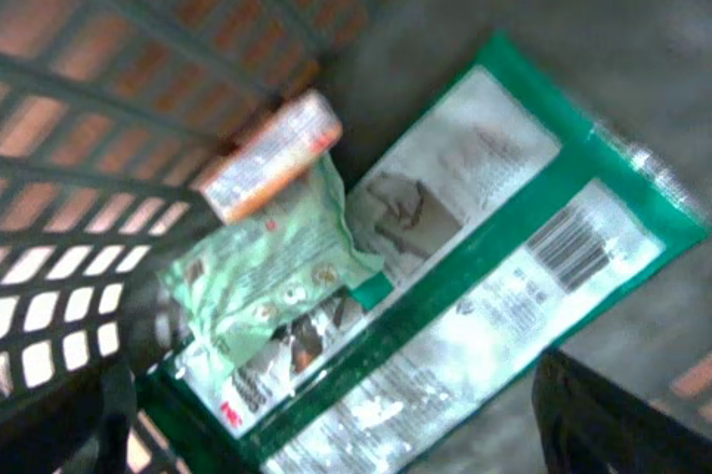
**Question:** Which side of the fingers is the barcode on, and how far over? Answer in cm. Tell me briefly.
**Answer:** Best guess: 11.6 cm to the right.

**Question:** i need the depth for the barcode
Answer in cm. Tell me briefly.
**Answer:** Maybe 24.1 cm.

